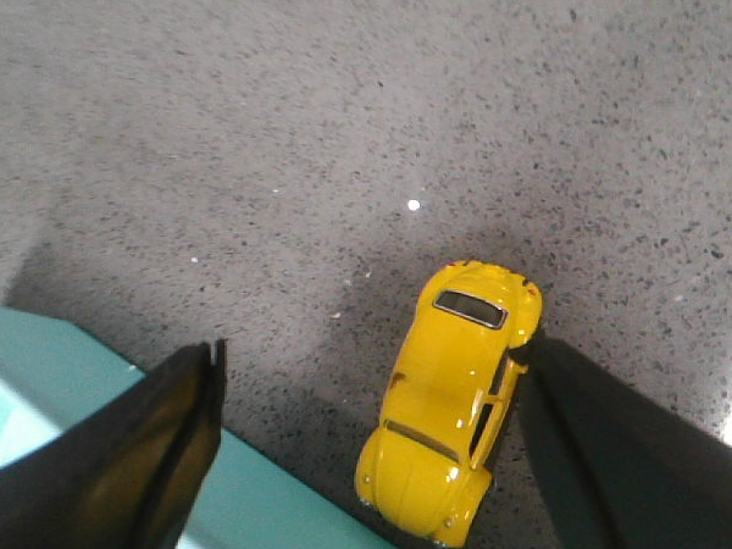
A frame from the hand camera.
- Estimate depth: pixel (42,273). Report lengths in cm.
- about 34.8 centimetres
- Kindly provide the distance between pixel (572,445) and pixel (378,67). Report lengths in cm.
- about 23.5 centimetres
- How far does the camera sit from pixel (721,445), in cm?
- about 7.5 centimetres
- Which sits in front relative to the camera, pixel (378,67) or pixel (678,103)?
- pixel (678,103)
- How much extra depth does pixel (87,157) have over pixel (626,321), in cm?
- about 12.2 centimetres
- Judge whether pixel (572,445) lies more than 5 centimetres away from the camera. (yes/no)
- yes
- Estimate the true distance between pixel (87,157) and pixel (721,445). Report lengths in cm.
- about 35.8 centimetres
